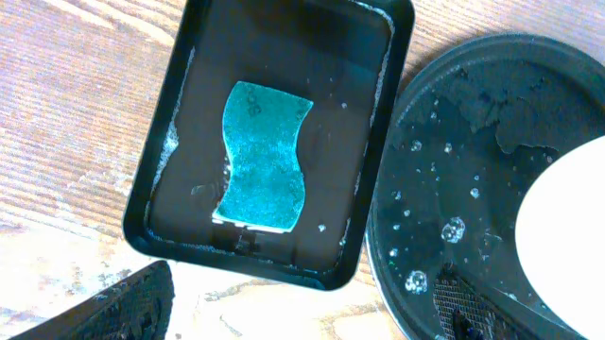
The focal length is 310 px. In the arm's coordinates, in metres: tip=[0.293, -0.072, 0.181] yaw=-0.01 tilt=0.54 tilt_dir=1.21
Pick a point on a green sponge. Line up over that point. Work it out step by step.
Green sponge: pixel (261, 204)
Where the gripper would land: (262, 217)
Error right in the picture ≈ -0.002 m
Error up in the picture ≈ 0.012 m
Picture right, in the arm's axes = (cos(yaw), sin(yaw)) = (cos(-0.01), sin(-0.01)) = (1.000, -0.010)
Picture up, in the arm's axes = (-sin(yaw), cos(yaw)) = (0.010, 1.000)
Move = error right × picture right + error up × picture up = -0.002 × (1.000, -0.010) + 0.012 × (0.010, 1.000) = (-0.002, 0.012) m
New position = tip + move = (0.293, -0.072) + (-0.002, 0.012) = (0.291, -0.060) m
Length of the move = √((-0.002)² + 0.012²) = 0.012 m
Lined up already (within 0.02 m)? 0.012 < 0.02, so yes
